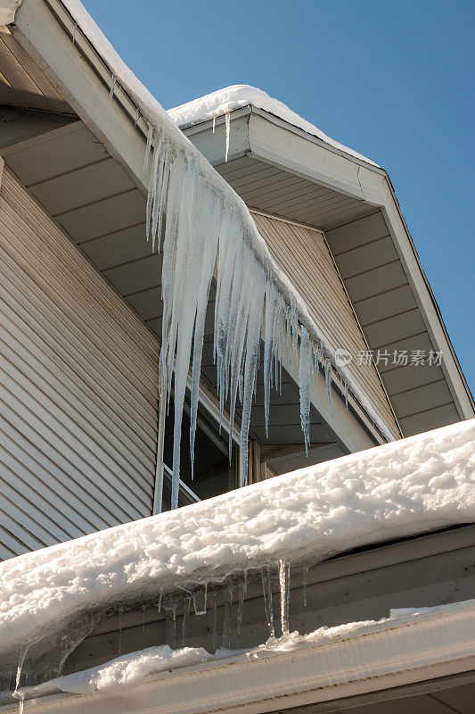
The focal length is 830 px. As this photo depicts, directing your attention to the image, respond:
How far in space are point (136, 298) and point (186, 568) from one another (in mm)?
3525

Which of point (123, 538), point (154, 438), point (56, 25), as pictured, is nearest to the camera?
point (123, 538)

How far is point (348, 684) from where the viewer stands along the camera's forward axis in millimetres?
1777

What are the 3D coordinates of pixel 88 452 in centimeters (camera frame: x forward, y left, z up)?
(462, 83, -53)

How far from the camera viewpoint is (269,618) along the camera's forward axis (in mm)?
1991

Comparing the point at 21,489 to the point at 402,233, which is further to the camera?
the point at 402,233

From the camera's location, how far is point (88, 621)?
206 centimetres

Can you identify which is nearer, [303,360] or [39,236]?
[39,236]

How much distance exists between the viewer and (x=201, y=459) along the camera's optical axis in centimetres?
629

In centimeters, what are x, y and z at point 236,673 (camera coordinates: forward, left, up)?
(186, 0, -71)

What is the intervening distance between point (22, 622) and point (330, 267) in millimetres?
6755

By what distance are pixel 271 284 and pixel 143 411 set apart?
116 centimetres

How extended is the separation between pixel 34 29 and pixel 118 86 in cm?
65

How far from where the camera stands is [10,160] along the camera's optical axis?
425 cm

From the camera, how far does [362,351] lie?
861cm

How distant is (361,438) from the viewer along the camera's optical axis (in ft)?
22.3

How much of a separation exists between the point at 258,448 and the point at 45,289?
280 centimetres

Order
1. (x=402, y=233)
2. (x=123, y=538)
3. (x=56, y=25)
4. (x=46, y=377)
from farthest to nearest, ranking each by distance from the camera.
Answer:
(x=402, y=233)
(x=46, y=377)
(x=56, y=25)
(x=123, y=538)

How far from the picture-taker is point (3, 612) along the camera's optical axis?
6.66ft

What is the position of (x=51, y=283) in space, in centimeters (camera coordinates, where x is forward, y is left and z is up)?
(460, 103, 41)

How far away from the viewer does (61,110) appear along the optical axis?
13.1ft

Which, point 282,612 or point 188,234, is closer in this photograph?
point 282,612

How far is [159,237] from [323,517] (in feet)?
8.82
